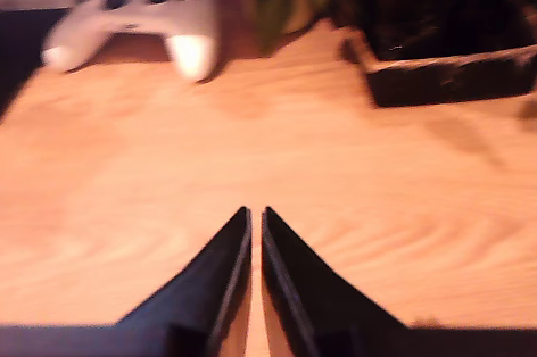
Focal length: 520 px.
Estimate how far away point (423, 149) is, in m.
0.348
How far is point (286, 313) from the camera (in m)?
0.091
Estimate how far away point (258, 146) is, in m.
0.371
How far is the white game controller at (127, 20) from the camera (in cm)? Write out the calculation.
True span ≈ 14.7 cm
Endpoints: (65, 16), (220, 28)
Span in the image = √((220 - 65)² + (28 - 16)²) = 155 px
Distance = focal length × true span / span in the image = 520 × 14.7 / 155 = 49.3 cm
